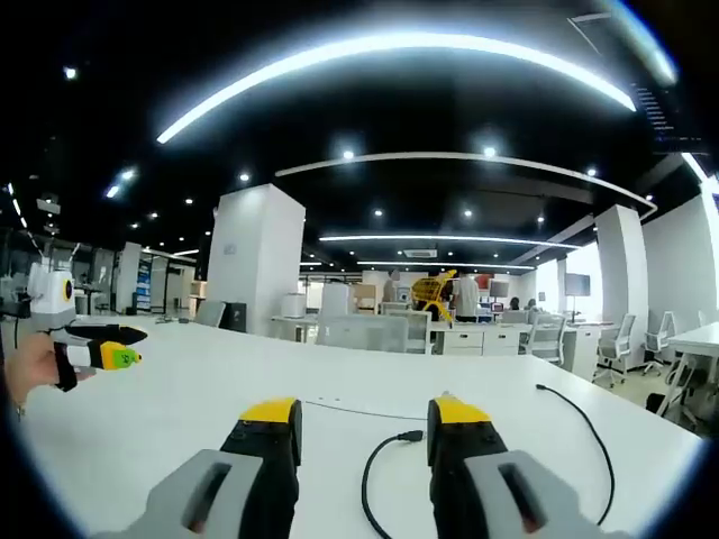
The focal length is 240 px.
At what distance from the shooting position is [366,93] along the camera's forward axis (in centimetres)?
170.4

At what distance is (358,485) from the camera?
0.20 m

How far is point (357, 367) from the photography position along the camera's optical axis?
2.393 ft

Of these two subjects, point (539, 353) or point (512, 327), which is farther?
point (512, 327)

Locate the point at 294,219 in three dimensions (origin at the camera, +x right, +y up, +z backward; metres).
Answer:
(-1.040, 1.019, -3.468)

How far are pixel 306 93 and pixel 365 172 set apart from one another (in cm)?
155.9

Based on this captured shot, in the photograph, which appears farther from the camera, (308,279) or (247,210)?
(308,279)

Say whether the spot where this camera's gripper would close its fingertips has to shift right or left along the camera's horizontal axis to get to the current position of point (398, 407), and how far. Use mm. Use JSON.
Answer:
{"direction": "right", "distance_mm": 60}

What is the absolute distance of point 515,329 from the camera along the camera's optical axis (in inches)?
79.71

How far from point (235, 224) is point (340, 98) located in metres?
2.12

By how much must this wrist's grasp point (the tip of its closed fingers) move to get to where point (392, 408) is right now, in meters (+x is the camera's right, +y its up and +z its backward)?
(0.048, -0.184, -0.293)

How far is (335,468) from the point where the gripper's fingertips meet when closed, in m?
0.20

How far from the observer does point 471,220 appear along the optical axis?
14.012 feet

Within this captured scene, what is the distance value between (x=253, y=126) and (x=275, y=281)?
2.04m

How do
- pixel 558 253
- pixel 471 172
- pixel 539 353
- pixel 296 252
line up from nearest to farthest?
pixel 539 353
pixel 471 172
pixel 296 252
pixel 558 253

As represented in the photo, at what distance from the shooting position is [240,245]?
9.194ft

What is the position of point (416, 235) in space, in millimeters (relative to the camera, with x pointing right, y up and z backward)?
(1170, 1100, -5028)

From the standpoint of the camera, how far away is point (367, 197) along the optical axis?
3.85 meters

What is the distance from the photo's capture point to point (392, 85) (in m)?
1.58

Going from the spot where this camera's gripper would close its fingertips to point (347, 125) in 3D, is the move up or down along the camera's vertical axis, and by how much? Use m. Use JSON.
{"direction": "up", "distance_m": 1.826}

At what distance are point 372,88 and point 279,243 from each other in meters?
2.30

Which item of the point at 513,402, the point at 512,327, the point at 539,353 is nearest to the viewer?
the point at 513,402

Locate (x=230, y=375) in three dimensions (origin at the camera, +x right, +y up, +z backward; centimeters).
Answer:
(-34.1, -23.3, -51.9)

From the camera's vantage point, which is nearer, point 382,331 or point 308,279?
point 382,331

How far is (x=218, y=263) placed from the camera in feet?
9.42

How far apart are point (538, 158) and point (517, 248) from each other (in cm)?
336.8

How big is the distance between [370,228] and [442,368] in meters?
4.70
